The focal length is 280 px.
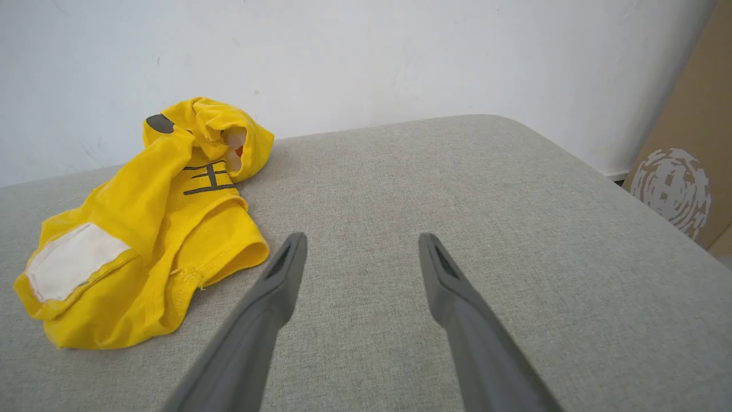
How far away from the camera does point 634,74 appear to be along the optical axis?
1.850 ft

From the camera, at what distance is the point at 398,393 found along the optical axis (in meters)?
0.152

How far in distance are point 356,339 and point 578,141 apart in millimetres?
738

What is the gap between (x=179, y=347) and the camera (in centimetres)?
17.8

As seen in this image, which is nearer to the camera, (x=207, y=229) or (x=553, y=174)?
(x=207, y=229)

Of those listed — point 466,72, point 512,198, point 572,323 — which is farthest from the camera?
point 466,72

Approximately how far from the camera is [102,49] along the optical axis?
457 millimetres

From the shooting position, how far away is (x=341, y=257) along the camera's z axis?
22.0 cm

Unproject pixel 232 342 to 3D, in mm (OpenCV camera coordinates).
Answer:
(-29, 31, 63)

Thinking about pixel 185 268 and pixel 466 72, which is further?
pixel 466 72

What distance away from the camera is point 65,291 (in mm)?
175

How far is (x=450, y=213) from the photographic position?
0.828 feet

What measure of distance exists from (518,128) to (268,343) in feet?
1.479

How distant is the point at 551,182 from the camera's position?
0.287 metres

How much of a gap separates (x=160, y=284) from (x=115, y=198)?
0.093 metres

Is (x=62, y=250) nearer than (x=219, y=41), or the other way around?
(x=62, y=250)

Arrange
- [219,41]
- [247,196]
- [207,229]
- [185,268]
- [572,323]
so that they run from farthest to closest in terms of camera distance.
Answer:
1. [219,41]
2. [247,196]
3. [207,229]
4. [185,268]
5. [572,323]

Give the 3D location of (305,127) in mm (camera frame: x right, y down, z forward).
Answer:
(-118, -157, 574)

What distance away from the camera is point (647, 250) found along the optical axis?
21.3cm

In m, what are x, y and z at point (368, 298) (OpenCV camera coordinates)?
(0.004, 0.064, 0.193)

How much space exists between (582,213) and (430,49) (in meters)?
0.394

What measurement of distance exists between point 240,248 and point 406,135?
0.281 meters

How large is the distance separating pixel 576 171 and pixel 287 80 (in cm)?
46.9
